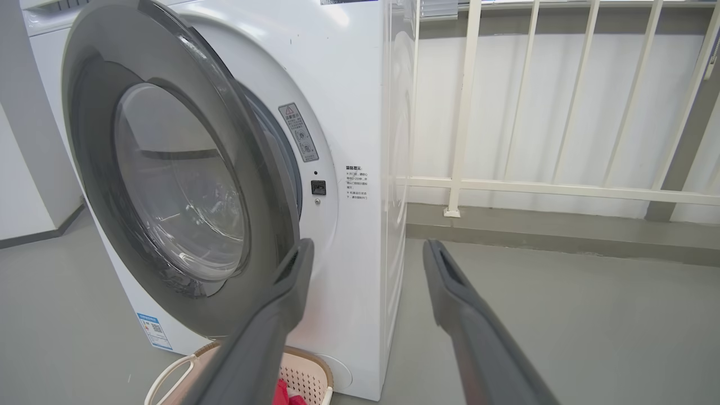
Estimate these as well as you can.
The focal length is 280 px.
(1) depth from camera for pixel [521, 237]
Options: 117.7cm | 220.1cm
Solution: 117.7cm
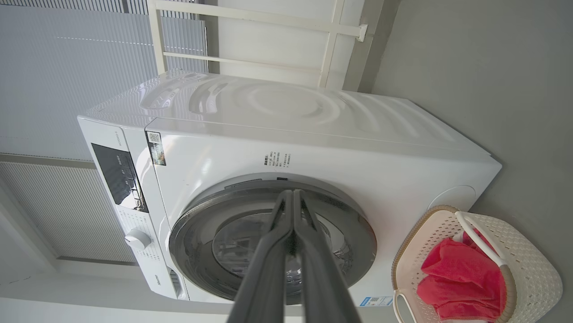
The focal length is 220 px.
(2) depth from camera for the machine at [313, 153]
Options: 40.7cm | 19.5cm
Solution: 40.7cm
